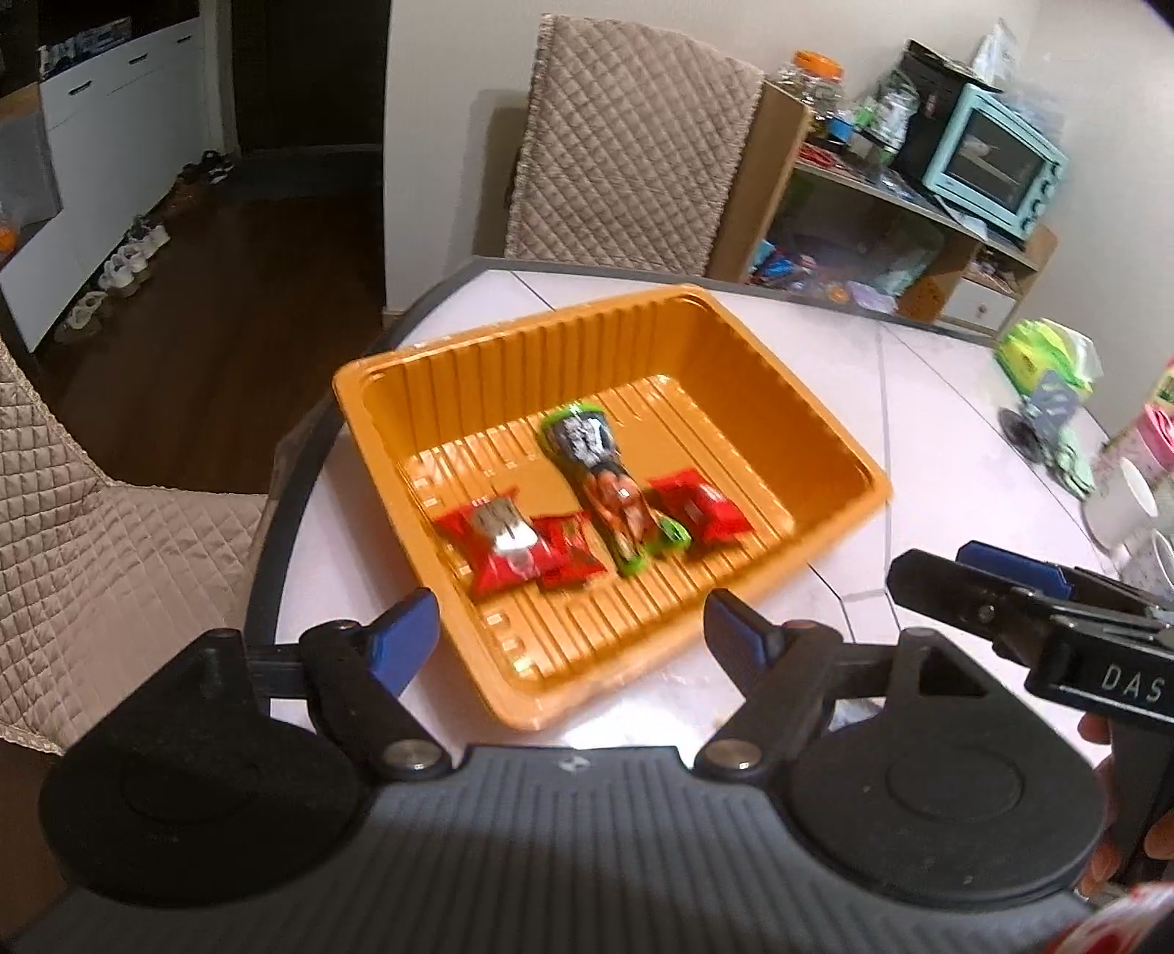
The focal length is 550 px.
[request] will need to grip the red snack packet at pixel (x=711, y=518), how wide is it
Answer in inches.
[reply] 1.1
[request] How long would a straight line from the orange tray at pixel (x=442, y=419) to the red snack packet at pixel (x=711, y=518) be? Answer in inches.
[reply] 6.8
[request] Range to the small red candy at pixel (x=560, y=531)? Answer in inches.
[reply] 11.8
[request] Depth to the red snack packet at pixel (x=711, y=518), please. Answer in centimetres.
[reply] 30.8
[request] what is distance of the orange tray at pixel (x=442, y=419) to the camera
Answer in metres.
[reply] 0.333
